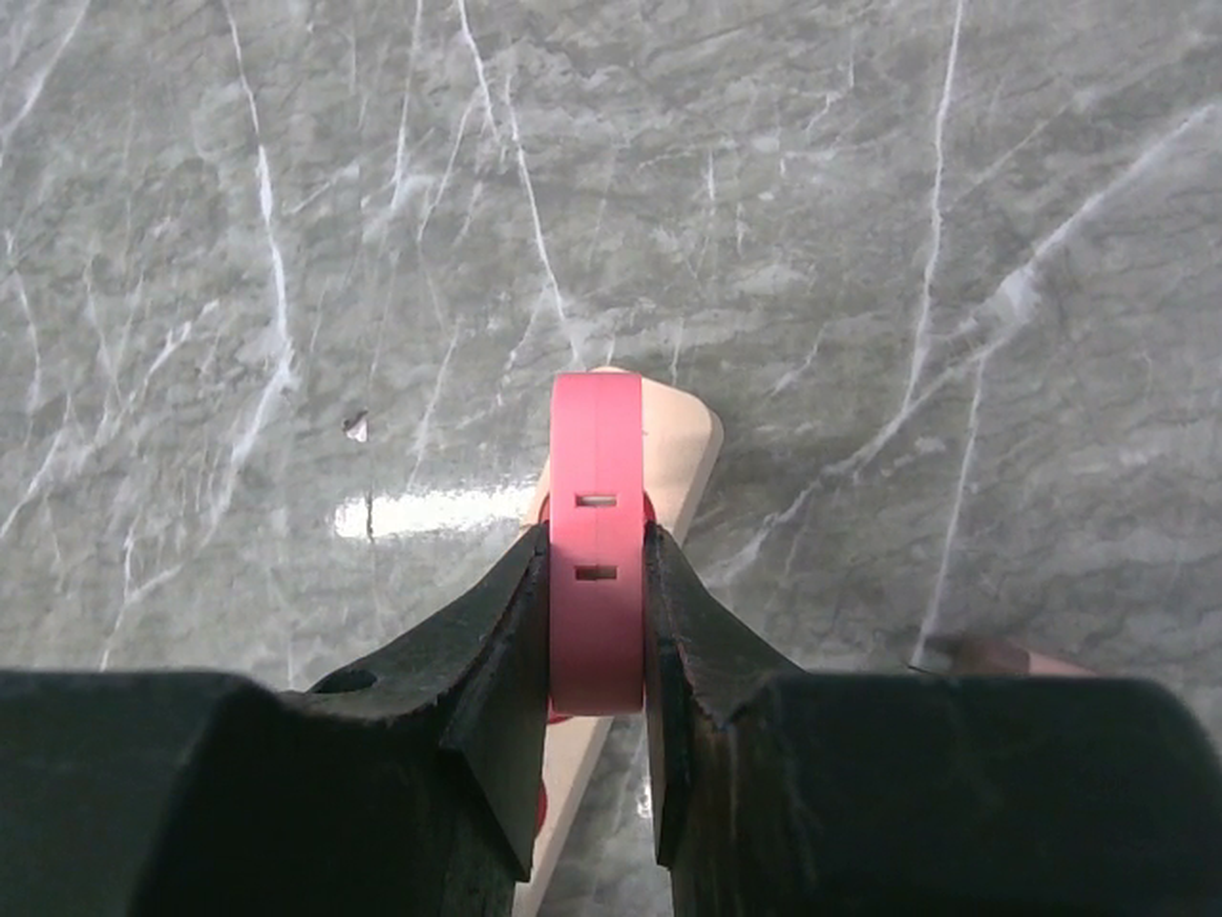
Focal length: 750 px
1. From the camera, how far is the pink slotted block located at (596, 459) in cm? A rough figure will do.
About 13 cm
2. Planning a pinch grasp: is the pink slotted block located at (596, 459) narrower than the 2.7 cm finger gap?
Yes
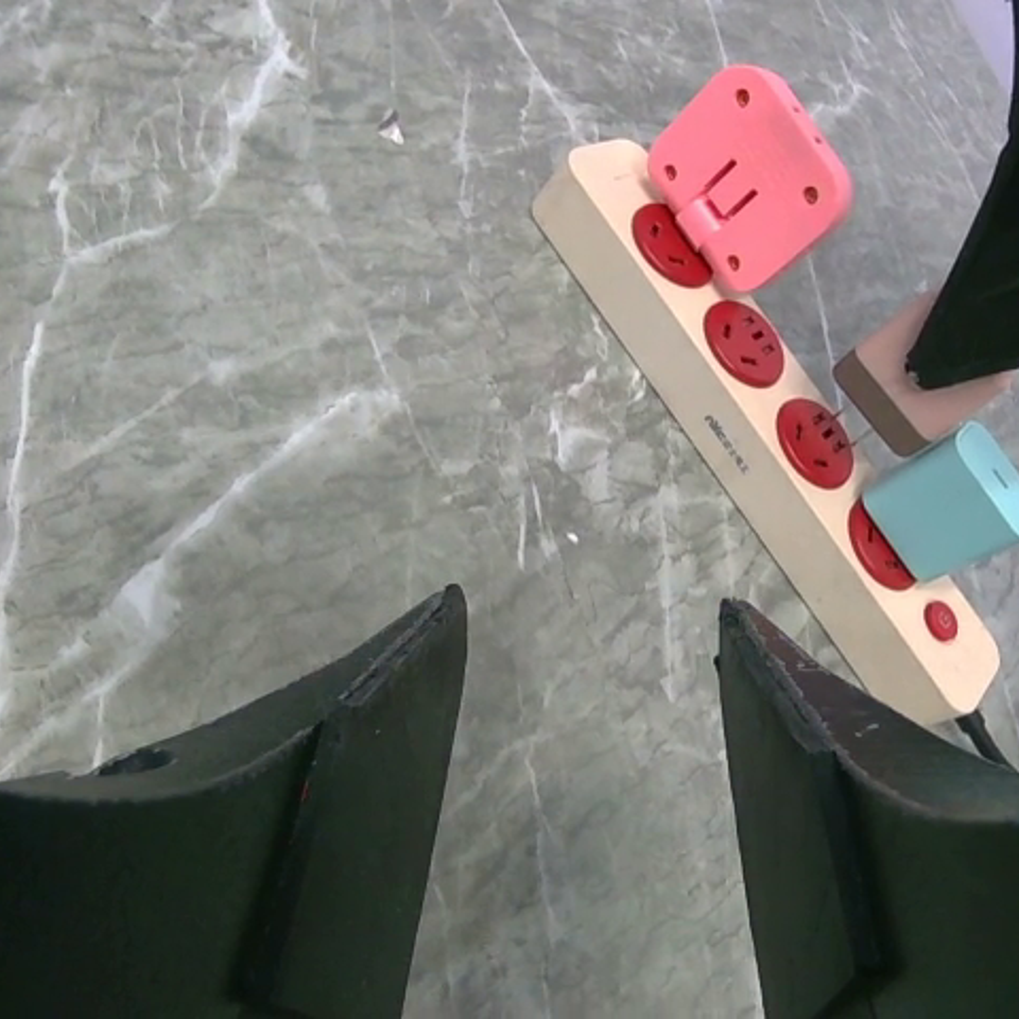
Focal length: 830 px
3. From the camera, how far is the teal plug located at (950, 499) in cm? A rough figure will do.
About 28 cm
4. Planning a pinch grasp: is the pink plug located at (752, 175) narrower than the 3.3 cm finger gap?
No
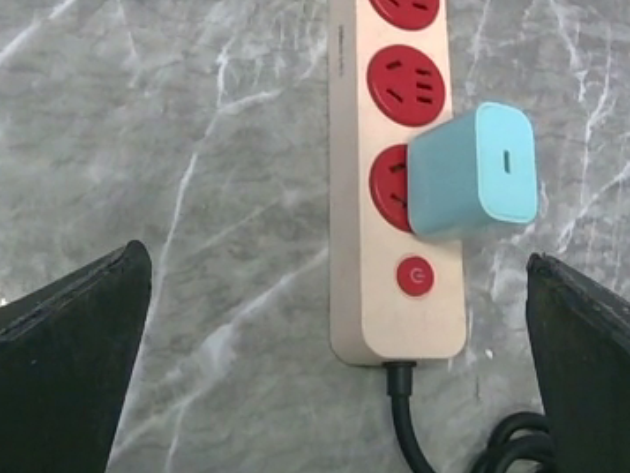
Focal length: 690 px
5. From the camera, how far is the beige power strip located at (399, 94) in cm? A rough figure will do.
About 28 cm
6. Planning a pinch grasp: is the teal plug located at (472, 172) narrower than the 3 cm finger gap?
No
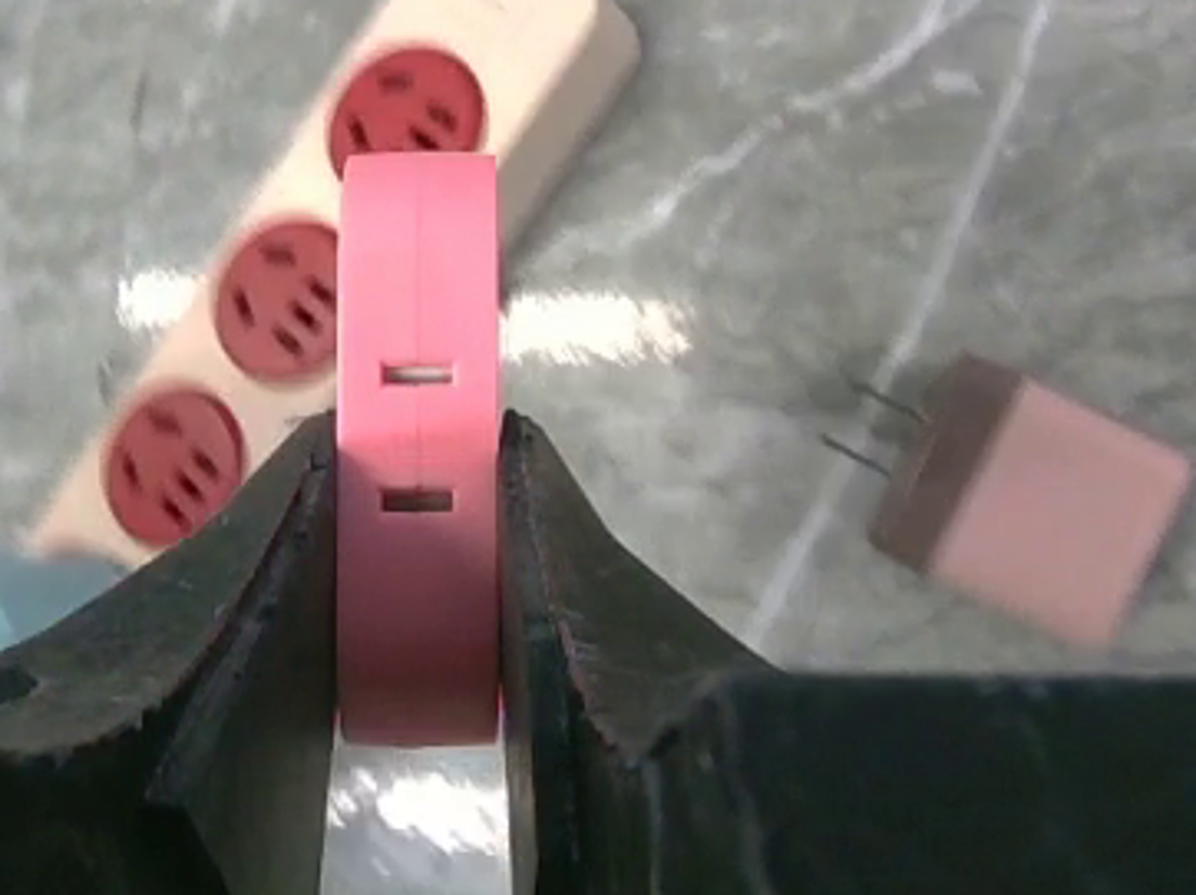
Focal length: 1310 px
7. From the camera, how far is the flat pink plug located at (421, 450) in cm? A rough figure will do.
About 13 cm
8. Planning a pinch grasp: is the flat pink plug located at (421, 450) narrower than the 3.2 cm finger gap?
Yes
